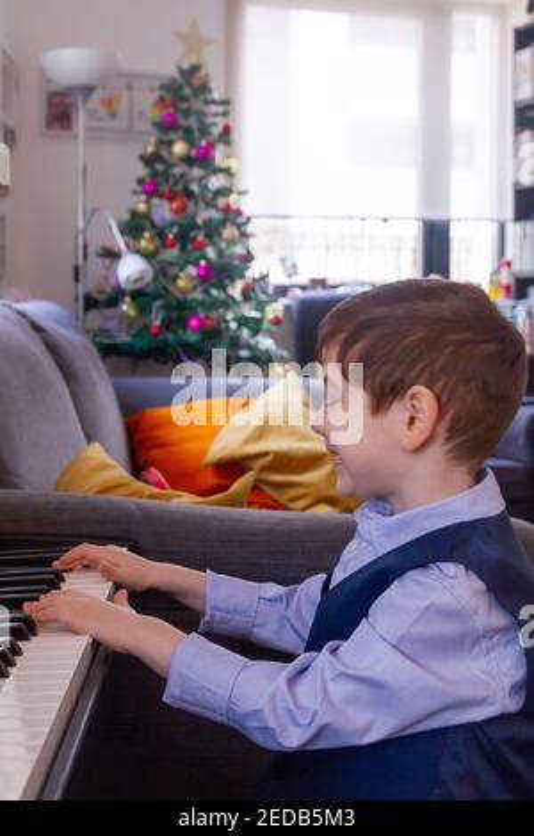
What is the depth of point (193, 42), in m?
5.758
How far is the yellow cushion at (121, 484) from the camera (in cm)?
207.2
